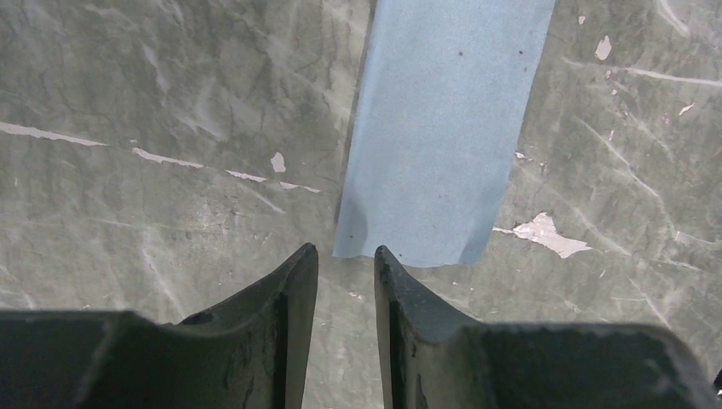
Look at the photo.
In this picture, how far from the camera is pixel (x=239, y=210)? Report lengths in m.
0.17 m
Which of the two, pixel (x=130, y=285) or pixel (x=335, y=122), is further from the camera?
pixel (x=130, y=285)
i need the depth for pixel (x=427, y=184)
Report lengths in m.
0.16 m
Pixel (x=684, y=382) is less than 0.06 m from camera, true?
yes
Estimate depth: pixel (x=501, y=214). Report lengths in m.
0.17 m
